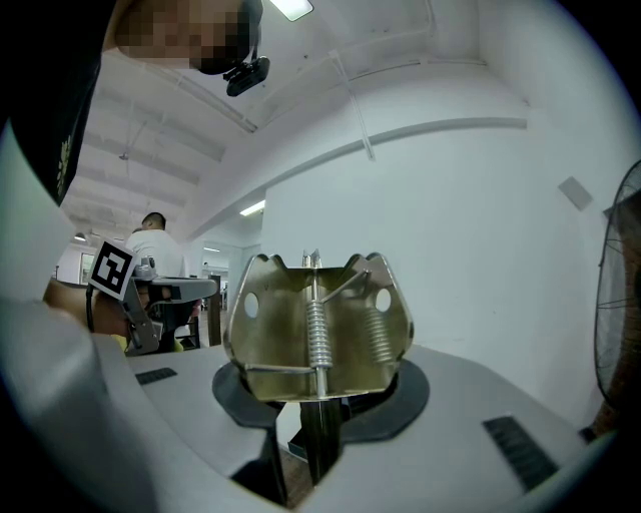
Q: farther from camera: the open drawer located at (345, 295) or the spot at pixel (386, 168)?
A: no open drawer in this image
Q: How far is the spot at pixel (266, 118) from me, looking through this camera (centimeters)?
A: 157.7
Q: Distance from camera to the spot at pixel (428, 146): does it exceed 200 centimeters? Write 1 for yes and 0 for no.
A: 0
